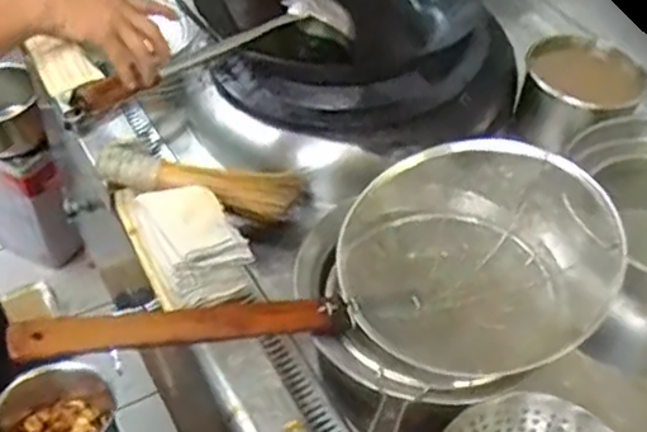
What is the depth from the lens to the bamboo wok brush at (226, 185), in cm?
105.2
